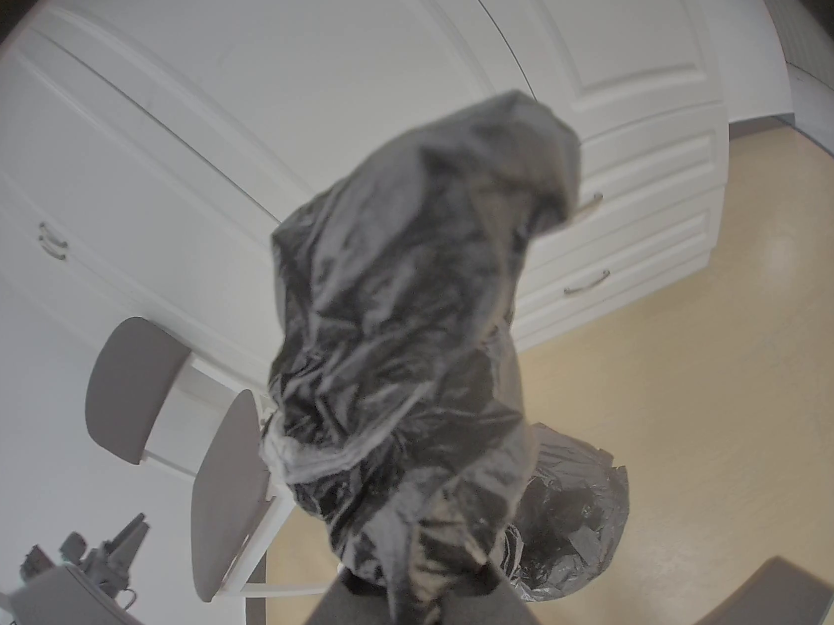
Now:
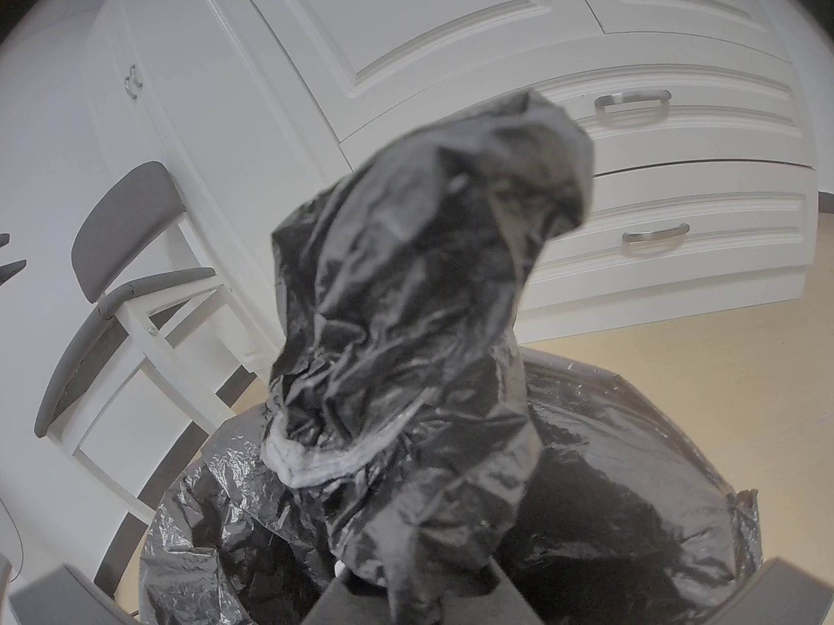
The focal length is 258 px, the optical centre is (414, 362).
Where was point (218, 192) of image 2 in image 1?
[222, 328]
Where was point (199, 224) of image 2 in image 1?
[206, 354]
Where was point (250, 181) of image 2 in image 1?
[260, 316]
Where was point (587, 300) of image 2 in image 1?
[544, 326]
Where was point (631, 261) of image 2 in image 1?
[571, 299]
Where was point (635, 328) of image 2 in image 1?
[579, 329]
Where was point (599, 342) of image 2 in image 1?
[557, 346]
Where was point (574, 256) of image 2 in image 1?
[532, 308]
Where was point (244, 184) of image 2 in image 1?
[253, 319]
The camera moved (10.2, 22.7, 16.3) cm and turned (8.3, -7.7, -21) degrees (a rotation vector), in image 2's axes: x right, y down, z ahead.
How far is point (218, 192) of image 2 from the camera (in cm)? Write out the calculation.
Match in image 1: (222, 328)
Lens distortion: too large to triangulate
Depth ~ 40.8 cm
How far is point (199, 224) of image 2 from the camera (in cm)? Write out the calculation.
Match in image 1: (206, 354)
Lens distortion: too large to triangulate
Depth ~ 47.8 cm
